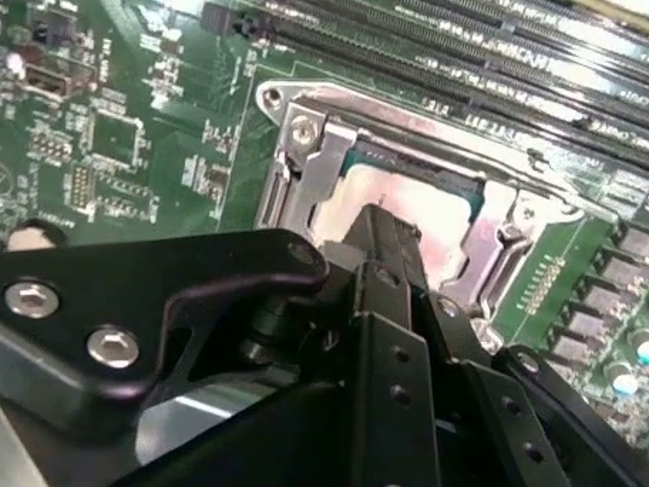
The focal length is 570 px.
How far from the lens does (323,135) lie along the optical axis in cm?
16.6

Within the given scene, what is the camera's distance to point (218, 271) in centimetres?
9.8

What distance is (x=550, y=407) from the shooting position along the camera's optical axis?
0.108 meters

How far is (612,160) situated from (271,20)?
0.103 m

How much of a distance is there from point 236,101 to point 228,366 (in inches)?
3.64

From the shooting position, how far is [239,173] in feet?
0.595

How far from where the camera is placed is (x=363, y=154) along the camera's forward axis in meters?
0.167

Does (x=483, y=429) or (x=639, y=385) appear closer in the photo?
(x=483, y=429)

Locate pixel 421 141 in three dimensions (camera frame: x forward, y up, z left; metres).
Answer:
(0.164, 0.029, -0.028)

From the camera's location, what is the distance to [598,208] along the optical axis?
16.7 cm

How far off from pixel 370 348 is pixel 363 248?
5.5cm

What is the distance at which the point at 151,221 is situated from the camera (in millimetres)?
195

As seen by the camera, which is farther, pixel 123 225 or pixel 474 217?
pixel 123 225

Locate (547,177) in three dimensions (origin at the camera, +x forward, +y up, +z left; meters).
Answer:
(0.164, 0.019, -0.065)

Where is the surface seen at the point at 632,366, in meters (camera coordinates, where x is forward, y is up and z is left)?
(0.189, -0.043, -0.107)

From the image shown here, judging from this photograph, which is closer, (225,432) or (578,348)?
(225,432)

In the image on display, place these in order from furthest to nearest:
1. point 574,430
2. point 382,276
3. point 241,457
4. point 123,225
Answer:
point 123,225, point 382,276, point 574,430, point 241,457

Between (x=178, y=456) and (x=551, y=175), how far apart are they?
0.445 ft

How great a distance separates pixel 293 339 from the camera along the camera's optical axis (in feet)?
0.372

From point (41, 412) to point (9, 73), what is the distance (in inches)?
5.77

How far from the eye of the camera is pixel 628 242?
165 mm

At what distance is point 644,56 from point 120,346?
0.146 meters

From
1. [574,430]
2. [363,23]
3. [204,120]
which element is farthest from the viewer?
[204,120]
